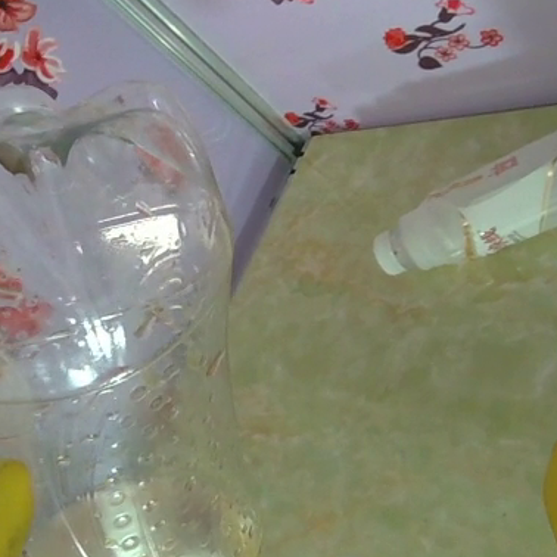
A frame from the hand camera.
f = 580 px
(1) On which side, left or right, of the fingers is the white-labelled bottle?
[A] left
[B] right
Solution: B
